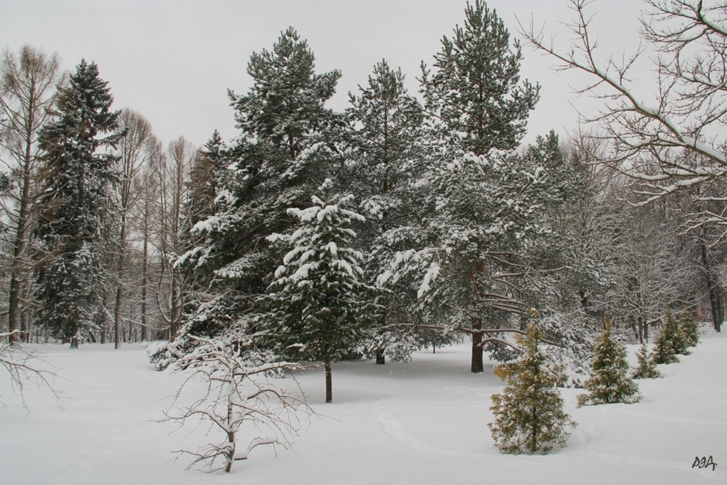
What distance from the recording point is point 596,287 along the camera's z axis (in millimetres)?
14549

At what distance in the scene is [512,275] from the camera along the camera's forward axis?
1434cm

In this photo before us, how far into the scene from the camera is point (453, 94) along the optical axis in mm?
15503

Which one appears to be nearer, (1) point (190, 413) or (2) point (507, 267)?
(1) point (190, 413)

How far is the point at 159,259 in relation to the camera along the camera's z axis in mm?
27035

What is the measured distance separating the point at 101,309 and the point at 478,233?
70.2 ft

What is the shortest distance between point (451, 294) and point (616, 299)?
12.8 m

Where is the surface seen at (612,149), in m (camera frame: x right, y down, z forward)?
(3.54, -1.33, 6.03)

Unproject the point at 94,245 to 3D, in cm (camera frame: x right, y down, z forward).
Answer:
(-1273, 13, 2023)

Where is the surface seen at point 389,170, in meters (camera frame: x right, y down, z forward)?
(1.08, -2.98, 17.46)

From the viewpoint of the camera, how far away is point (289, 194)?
15.7 m

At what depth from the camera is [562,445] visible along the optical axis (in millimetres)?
6045

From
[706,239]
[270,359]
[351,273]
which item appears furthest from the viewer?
[706,239]

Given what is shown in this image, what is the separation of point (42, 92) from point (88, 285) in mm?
8574

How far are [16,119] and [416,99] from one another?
15.0 m

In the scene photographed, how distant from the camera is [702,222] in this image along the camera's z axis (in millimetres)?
5663

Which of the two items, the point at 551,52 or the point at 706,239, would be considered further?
the point at 706,239

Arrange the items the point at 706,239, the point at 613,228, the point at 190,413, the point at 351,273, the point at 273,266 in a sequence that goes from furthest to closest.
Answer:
the point at 706,239, the point at 613,228, the point at 273,266, the point at 351,273, the point at 190,413

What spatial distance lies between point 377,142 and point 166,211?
13.0 metres

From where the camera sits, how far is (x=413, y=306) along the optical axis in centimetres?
1486

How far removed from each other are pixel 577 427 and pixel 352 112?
14.8 m

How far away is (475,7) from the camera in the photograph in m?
15.1

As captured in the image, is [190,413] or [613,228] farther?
[613,228]
